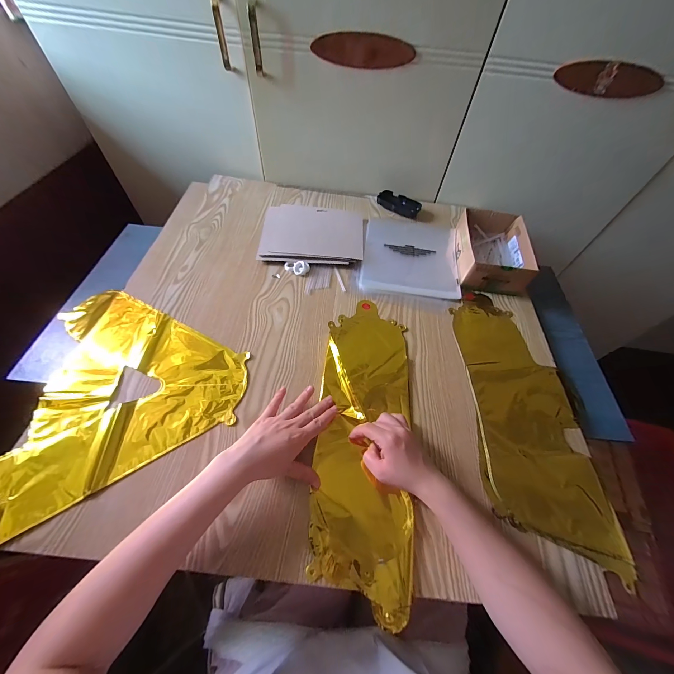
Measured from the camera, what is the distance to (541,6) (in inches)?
33.05

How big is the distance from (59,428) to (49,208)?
76.7 cm

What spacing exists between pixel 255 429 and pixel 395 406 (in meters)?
0.209

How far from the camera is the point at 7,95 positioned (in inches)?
29.62

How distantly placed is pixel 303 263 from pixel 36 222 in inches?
31.75

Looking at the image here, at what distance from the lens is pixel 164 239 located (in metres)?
0.629

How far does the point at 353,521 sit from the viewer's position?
356mm

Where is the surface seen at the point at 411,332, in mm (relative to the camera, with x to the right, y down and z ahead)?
(137, -8, 531)

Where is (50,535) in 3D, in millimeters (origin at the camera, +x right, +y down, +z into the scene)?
(-336, 233, 336)

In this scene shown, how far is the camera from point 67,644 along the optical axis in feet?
0.734

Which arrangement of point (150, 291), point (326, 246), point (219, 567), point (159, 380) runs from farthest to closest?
1. point (326, 246)
2. point (150, 291)
3. point (159, 380)
4. point (219, 567)

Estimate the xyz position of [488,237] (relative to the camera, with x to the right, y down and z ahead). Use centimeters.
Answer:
(34.9, -22.8, 65.8)

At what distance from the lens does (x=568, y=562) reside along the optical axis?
0.356 meters

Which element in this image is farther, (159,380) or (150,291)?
(150,291)

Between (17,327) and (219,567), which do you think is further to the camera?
(17,327)

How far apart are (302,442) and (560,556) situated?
1.160 feet

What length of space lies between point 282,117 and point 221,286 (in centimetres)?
42.5

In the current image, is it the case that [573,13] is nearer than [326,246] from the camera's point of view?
No

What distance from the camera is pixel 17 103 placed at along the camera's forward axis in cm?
77.5

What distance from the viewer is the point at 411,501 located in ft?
1.220

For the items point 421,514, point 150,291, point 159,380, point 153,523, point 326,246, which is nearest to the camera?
point 153,523

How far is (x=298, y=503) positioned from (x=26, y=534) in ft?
1.037

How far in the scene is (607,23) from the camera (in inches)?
28.76
